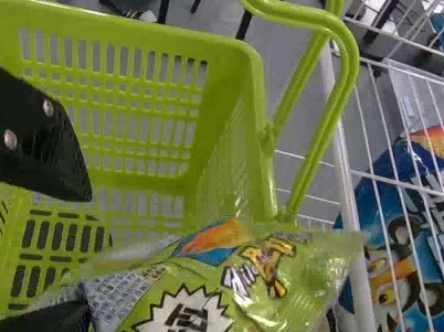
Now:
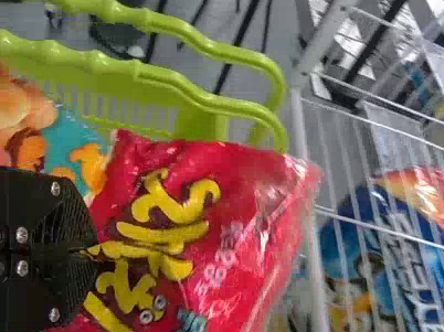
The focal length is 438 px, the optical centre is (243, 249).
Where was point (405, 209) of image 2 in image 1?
out of view
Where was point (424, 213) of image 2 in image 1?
out of view
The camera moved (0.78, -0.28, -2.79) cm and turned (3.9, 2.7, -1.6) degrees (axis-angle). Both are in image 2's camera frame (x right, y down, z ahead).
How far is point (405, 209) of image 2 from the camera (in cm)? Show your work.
In image 1: out of view, so can't triangulate
Depth ≈ 48.7 cm
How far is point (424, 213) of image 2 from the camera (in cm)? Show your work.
In image 1: out of view, so can't triangulate
Depth ≈ 48.2 cm
